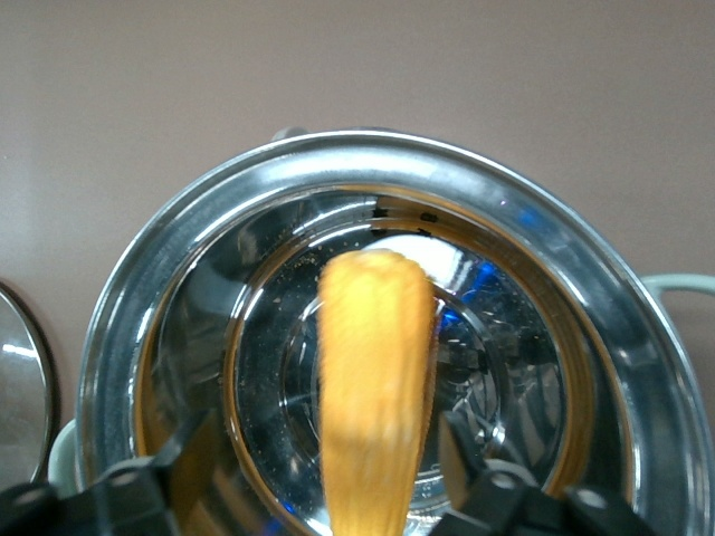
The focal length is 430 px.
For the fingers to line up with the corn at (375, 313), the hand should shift 1.7 cm to the right.
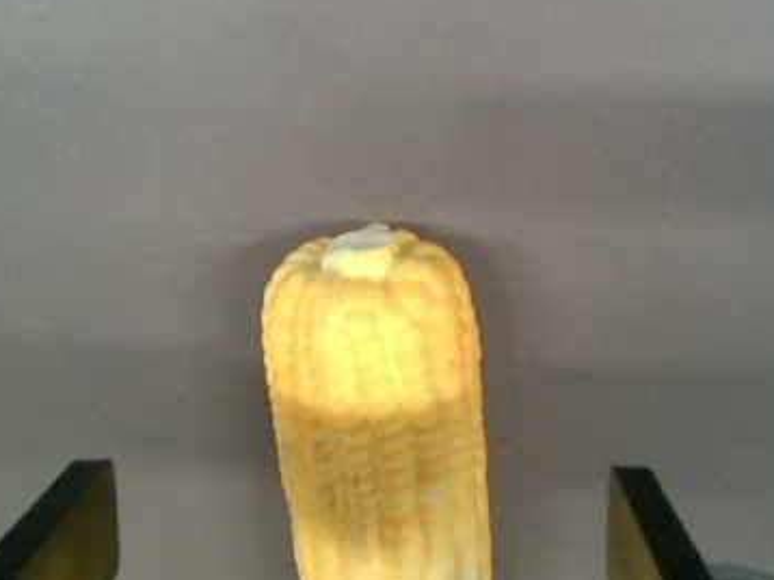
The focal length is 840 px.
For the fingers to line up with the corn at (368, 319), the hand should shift 0.1 cm to the left.
